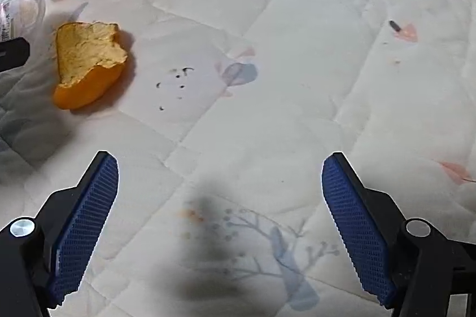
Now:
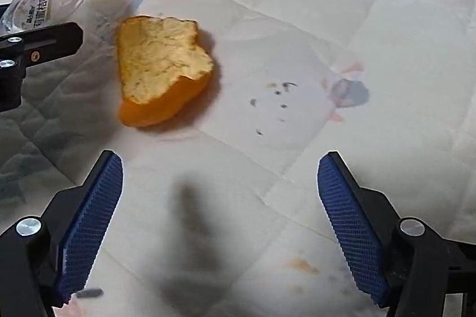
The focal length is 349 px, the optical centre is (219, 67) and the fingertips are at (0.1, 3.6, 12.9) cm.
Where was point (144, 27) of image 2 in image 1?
[77, 31]
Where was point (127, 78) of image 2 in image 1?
[65, 72]
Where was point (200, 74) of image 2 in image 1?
[114, 63]
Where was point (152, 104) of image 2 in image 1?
[74, 88]
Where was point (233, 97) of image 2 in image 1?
[143, 82]
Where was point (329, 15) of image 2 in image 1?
[230, 11]
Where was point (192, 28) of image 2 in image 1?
[113, 29]
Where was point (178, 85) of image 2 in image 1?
[93, 72]
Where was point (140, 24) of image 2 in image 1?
[74, 29]
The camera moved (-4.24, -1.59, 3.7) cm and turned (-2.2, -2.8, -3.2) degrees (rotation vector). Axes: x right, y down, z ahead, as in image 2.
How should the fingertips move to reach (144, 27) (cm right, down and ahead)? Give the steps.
In image 1: (77, 31)
Lens distortion: too large to triangulate
Depth ≈ 18.2 cm
Right of the camera = (x - centre x) × depth / focal length = (144 - 219) × 18.2 / 349 = -3.9 cm
Down from the camera = (y - centre y) × depth / focal length = (27 - 67) × 18.2 / 349 = -2.1 cm
Offset = (right, down, depth) - fingertips = (-3.9, -2.1, 18.2) - (0.1, 3.6, 12.9) = (-4.0, -5.7, 5.3) cm
Between the fingers? no
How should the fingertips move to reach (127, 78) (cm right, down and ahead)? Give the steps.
In image 1: (65, 72)
Lens distortion: too large to triangulate
Depth ≈ 16.4 cm
Right of the camera = (x - centre x) × depth / focal length = (127 - 219) × 16.4 / 349 = -4.3 cm
Down from the camera = (y - centre y) × depth / focal length = (78 - 67) × 16.4 / 349 = 0.5 cm
Offset = (right, down, depth) - fingertips = (-4.3, 0.5, 16.4) - (0.1, 3.6, 12.9) = (-4.4, -3.1, 3.5) cm
Between the fingers? no
